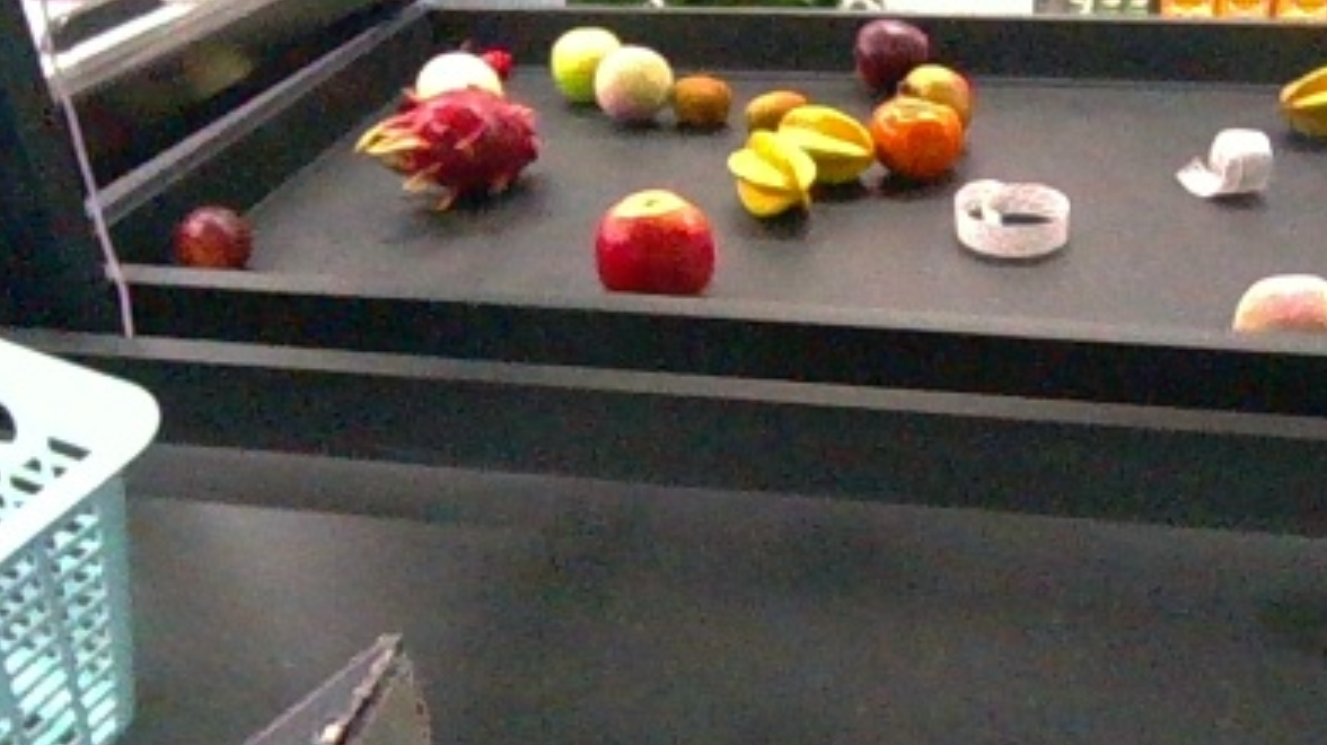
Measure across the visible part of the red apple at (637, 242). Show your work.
Actual span ~ 9.0 cm
Edge pixels: (597, 242), (712, 242)
Span in pixels = 712 - 597 = 115 px
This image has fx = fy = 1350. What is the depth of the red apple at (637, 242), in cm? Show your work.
Distance from the camera = focal length * actual span / span in pixels = 1350 * 9.0 / 115 = 105.7 cm
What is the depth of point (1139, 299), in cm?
107.5
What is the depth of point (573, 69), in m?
1.49
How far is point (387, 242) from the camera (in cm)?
119.2
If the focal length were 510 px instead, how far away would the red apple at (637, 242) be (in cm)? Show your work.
Distance from the camera = focal length * actual span / span in pixels = 510 * 9.0 / 115 = 39.9 cm
